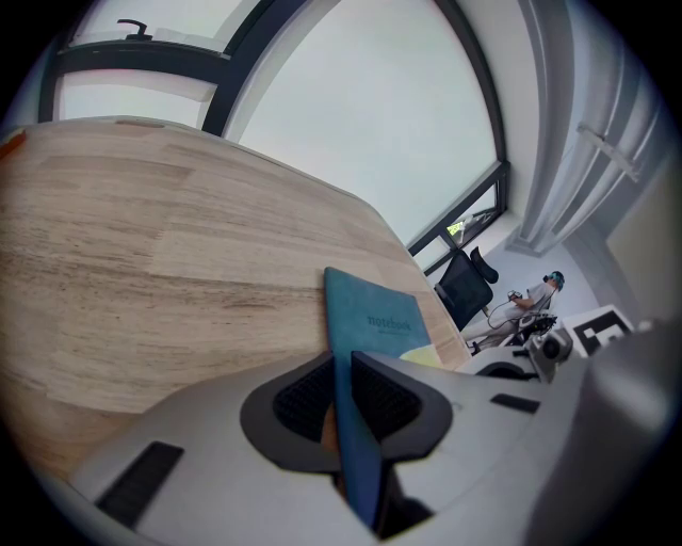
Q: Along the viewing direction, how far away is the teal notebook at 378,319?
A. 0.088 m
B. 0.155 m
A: B
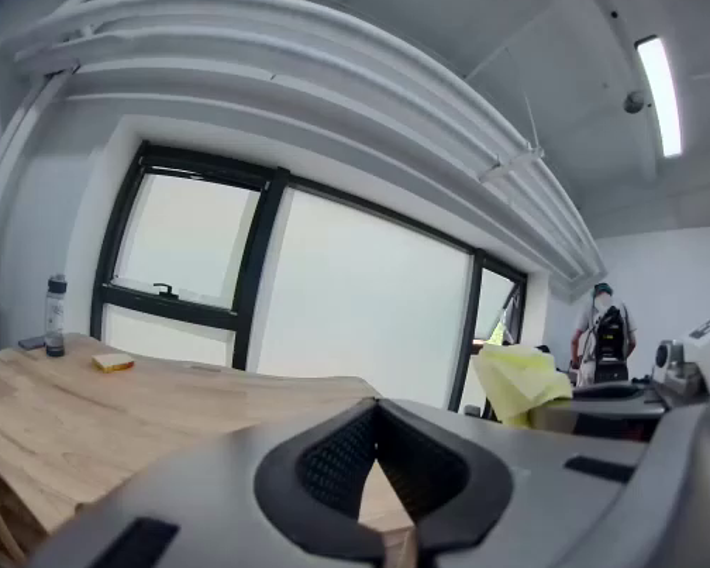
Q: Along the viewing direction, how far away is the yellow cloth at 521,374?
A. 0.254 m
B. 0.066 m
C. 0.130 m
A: C
